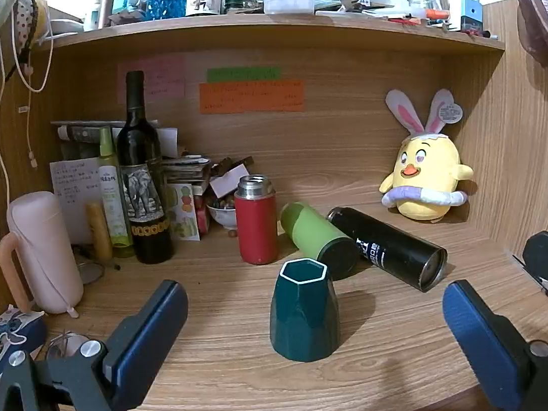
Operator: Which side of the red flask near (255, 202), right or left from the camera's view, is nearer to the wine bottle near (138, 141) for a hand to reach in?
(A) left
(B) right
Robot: (A)
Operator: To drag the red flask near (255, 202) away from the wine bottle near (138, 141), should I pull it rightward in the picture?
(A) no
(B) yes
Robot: (B)
